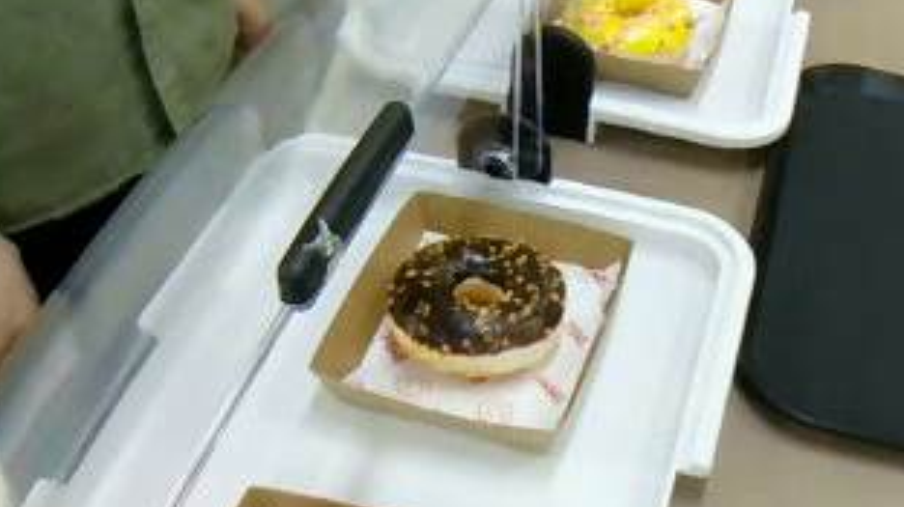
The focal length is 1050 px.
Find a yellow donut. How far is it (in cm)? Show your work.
Pixel: (624, 13)
Opposite edges: (560, 15), (691, 15)
Size in pixels = 691 - 560 = 131 px
Real size ≈ 9.3 cm
Distance = focal length * real size / size in pixels = 1050 * 9.3 / 131 = 74.5 cm
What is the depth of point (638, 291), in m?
0.58
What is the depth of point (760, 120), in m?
0.66
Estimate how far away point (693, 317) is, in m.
0.57
